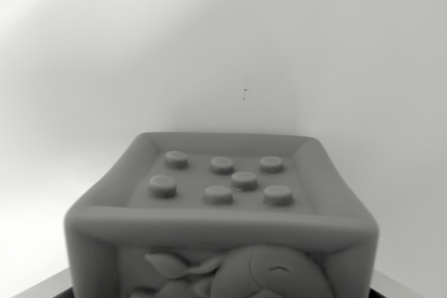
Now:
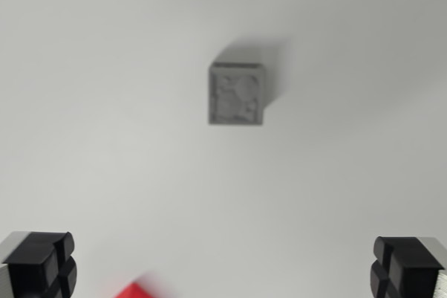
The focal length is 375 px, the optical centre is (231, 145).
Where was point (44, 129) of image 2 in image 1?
out of view
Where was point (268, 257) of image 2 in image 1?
out of view
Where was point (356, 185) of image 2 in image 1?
out of view
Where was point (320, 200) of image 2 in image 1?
out of view
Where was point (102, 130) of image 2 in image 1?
out of view
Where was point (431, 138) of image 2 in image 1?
out of view
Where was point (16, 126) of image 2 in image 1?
out of view
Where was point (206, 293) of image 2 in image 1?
out of view
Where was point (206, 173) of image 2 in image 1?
out of view
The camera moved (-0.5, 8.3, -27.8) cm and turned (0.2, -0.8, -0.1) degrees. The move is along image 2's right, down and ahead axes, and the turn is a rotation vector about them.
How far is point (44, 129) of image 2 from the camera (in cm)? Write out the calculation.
Match in image 1: out of view, so can't triangulate
Depth: about 42.6 cm
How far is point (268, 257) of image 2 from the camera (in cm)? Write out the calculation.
Match in image 1: out of view, so can't triangulate
Depth: about 47.0 cm
